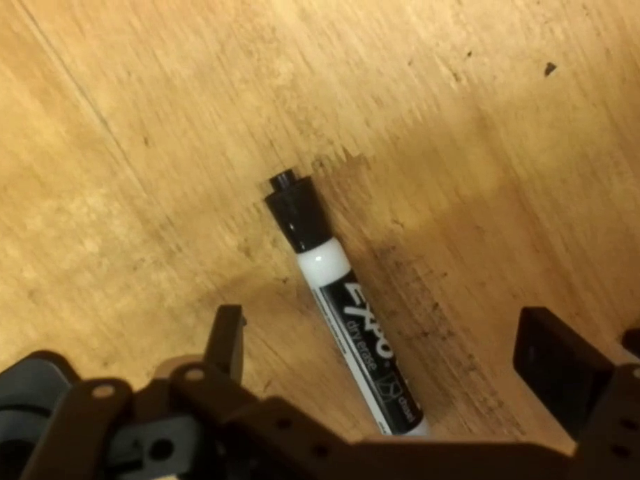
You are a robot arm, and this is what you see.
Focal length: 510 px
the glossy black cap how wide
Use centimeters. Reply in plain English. Edge to edge, the glossy black cap spans 1.6 cm.
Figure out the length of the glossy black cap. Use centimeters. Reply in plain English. Judging from the image, the glossy black cap is about 2.8 cm long.
